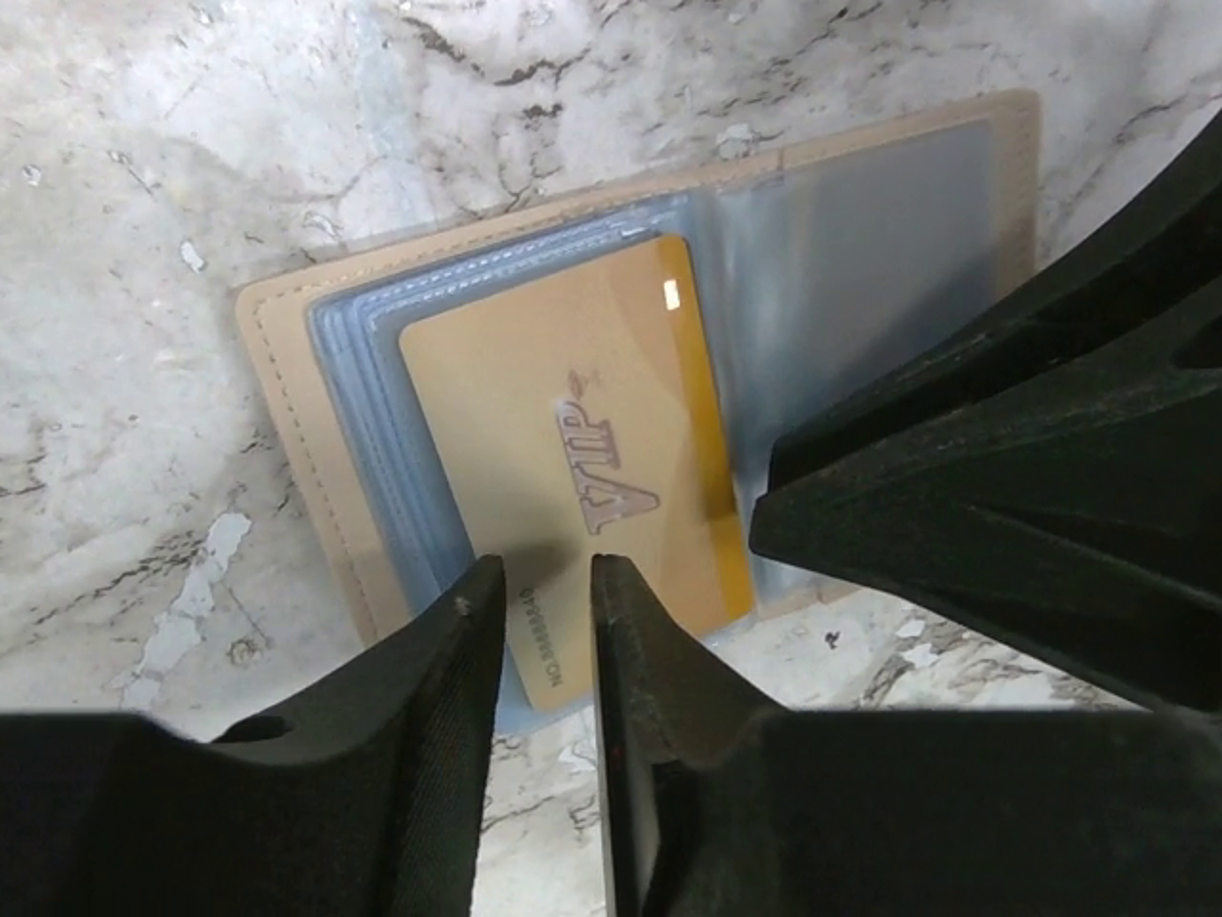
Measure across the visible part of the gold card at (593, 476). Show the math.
Physical size: about 5.5 cm
Opposite edges: (464, 522), (722, 431)
Apparent size = sqrt((722 - 464)^2 + (522 - 431)^2) = 274 px
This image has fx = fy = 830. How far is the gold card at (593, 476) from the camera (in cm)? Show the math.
Depth = focal length * physical size / apparent size = 830 * 5.5 / 274 = 16.7 cm
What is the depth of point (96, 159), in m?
0.125
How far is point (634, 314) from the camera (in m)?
0.156
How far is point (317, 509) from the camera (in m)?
0.151
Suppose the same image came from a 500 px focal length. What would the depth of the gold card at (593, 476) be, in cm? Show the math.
Depth = focal length * physical size / apparent size = 500 * 5.5 / 274 = 10.0 cm
